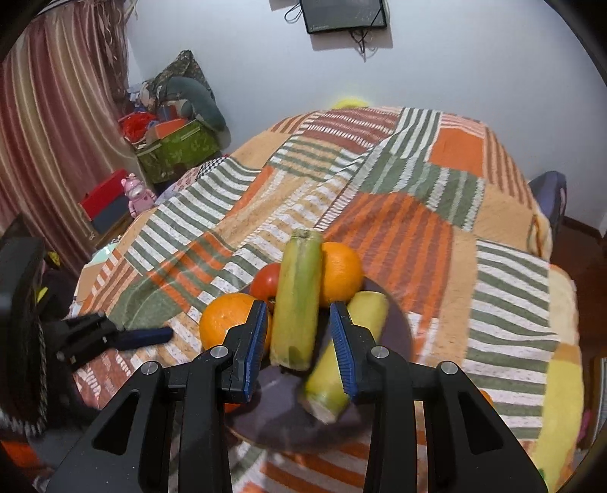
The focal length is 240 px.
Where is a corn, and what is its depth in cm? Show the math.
Location: (296, 308)
Edge pixels: (275, 297), (319, 301)
Apparent size = √((319 - 275)² + (301 - 297)²) = 44 px
True size ≈ 3.4 cm
Distance = focal length × true size / apparent size = 240 × 3.4 / 44 = 18.5 cm
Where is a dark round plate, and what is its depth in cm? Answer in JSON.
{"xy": [275, 421], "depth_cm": 14.9}
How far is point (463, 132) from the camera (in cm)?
38.3
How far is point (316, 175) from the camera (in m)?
0.41
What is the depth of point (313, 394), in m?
0.14
